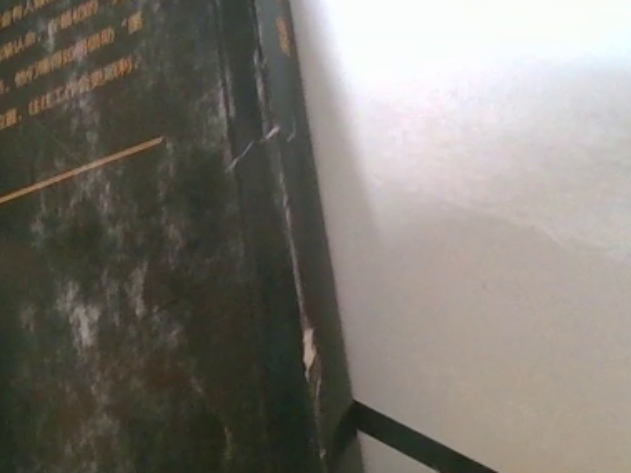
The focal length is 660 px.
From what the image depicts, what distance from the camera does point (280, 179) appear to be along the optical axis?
10.2 cm

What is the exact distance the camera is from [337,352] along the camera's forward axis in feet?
0.336

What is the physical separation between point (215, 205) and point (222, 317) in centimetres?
1.8

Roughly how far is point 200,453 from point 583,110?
75 mm

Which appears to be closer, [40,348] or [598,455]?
[598,455]

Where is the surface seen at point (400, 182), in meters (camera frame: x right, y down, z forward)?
(0.013, -0.008, 0.107)

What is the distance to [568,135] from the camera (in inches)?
3.87

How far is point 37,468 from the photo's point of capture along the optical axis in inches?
4.32

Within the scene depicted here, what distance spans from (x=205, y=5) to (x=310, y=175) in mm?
35

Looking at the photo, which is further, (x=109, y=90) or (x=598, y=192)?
(x=109, y=90)

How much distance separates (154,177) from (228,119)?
0.054ft

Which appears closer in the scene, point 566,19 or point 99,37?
point 566,19

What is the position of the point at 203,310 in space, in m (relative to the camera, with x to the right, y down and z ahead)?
(-0.018, 0.012, 0.102)

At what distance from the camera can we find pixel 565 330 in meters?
0.093

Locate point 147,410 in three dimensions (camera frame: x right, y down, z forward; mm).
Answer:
(-27, 28, 103)

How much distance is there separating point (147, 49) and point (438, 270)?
64 mm

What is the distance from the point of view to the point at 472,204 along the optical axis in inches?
4.02

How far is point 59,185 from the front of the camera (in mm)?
119

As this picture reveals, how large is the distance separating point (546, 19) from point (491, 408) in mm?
58

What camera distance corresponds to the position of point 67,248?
11.6 centimetres

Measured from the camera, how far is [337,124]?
0.373 feet
